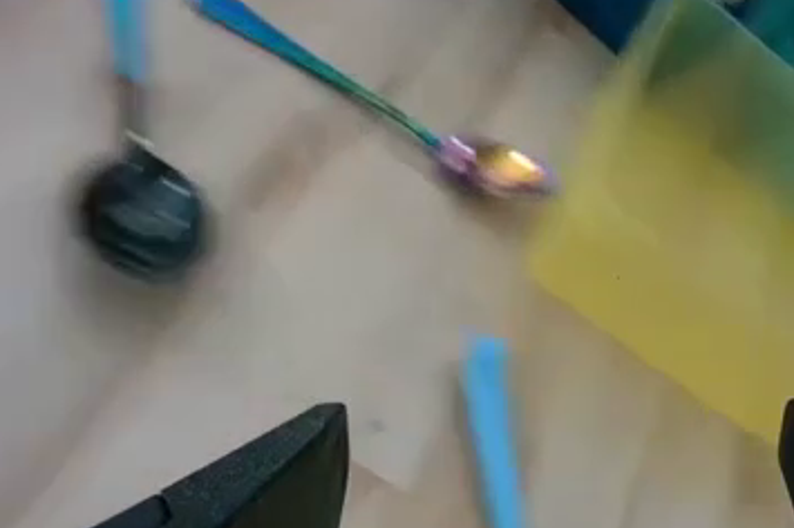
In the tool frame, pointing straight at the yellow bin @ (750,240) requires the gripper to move down.
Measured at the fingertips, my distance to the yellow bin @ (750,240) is 0.347 m.
